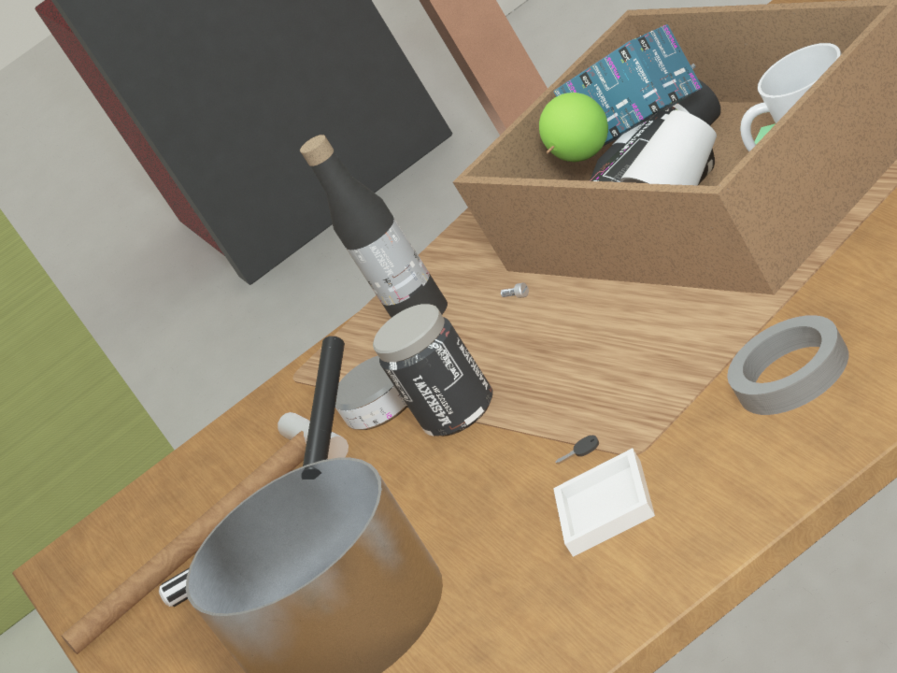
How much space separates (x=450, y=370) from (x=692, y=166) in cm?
30.9

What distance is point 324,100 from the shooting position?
4768 millimetres

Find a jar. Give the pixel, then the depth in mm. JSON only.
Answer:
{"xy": [433, 370], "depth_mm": 2385}

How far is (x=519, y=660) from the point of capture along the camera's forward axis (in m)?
2.074

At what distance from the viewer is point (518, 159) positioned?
103.57 inches

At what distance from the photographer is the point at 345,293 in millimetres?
4568

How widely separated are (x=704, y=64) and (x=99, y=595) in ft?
2.781

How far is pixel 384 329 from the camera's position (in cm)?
242.3

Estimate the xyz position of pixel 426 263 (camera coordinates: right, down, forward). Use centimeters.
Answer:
(-2.4, -8.1, 276.3)

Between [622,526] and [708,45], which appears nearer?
[622,526]

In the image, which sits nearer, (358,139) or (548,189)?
(548,189)

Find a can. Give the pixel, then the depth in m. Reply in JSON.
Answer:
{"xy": [368, 396], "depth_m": 2.501}

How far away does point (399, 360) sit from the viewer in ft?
7.821

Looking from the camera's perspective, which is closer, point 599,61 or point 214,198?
point 599,61

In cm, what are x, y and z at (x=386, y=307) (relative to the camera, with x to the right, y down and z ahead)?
(-6.6, -3.0, 264.1)

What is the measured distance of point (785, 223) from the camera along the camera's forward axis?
2331 mm

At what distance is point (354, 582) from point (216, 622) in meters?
0.129

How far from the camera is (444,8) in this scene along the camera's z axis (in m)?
4.381

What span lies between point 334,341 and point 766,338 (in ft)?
1.388
